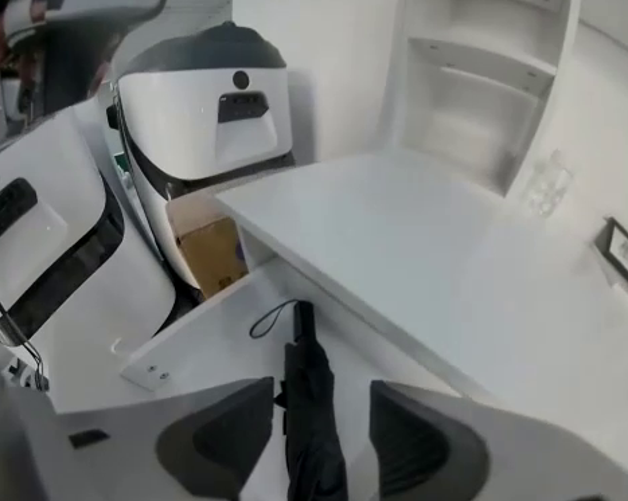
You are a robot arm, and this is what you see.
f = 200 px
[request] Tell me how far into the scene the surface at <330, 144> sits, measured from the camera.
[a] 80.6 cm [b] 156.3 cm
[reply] [a]
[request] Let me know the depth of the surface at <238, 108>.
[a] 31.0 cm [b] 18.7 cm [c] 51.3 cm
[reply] [c]
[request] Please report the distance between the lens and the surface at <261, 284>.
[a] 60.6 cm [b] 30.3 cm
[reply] [b]
